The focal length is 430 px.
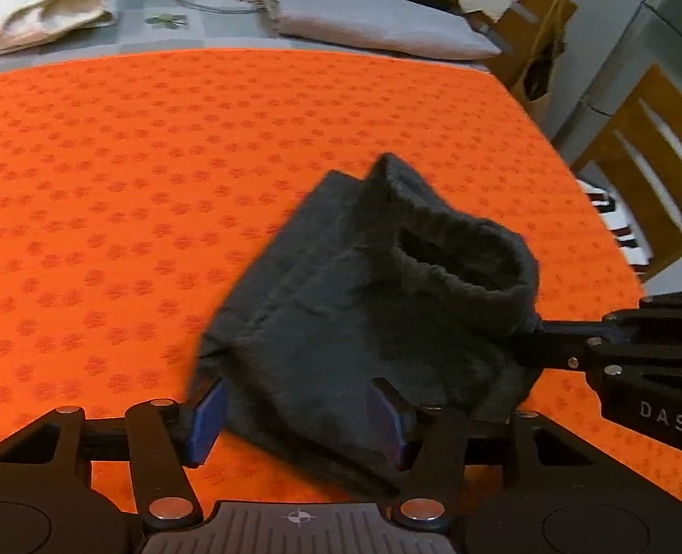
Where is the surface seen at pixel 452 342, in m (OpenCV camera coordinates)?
(0.055, 0.032, 0.202)

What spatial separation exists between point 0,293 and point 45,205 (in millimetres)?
73

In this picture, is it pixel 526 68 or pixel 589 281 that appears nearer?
pixel 589 281

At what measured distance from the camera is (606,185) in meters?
0.95

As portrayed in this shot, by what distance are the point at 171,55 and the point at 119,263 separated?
0.856ft

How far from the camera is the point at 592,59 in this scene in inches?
38.06

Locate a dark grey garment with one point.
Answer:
(362, 308)

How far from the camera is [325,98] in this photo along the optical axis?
1.277 feet

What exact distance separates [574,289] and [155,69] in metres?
0.44

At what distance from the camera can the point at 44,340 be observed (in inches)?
7.84

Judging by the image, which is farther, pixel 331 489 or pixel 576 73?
pixel 576 73

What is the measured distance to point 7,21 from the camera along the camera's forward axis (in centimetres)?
28.5

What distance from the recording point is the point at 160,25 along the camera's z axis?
1.330 feet

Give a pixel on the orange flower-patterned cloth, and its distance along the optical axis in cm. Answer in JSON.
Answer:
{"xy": [76, 205], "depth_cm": 25.0}

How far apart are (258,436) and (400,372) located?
0.08 m

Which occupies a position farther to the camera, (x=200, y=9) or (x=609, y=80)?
(x=609, y=80)

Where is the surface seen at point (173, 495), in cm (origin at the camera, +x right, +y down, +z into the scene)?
(-2.8, 3.8, 6.2)

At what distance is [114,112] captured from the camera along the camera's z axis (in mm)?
307

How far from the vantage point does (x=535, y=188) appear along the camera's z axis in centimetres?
41.1
